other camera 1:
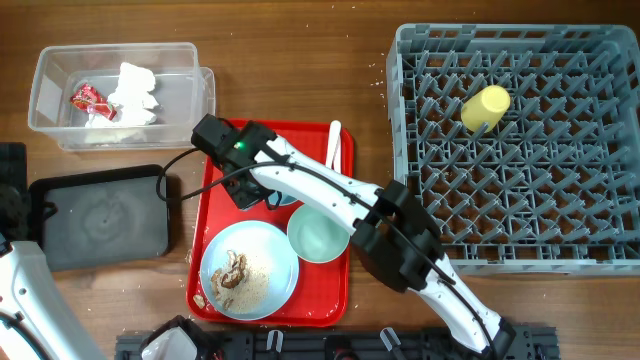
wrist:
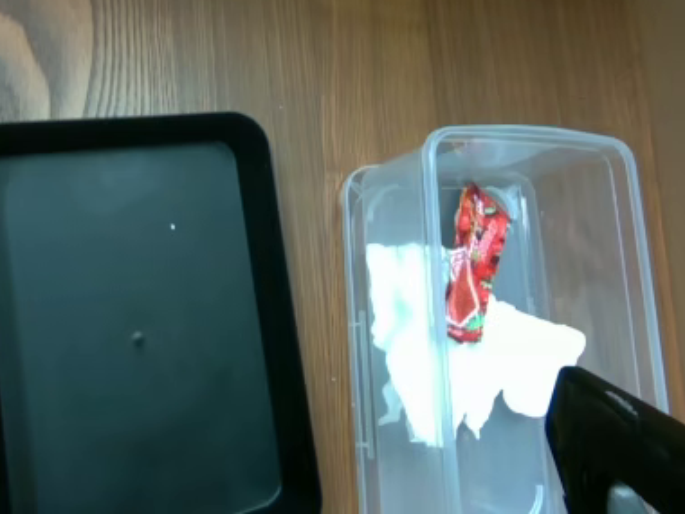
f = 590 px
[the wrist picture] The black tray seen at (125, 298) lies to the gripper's left.
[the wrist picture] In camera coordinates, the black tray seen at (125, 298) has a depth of 14.7 inches.
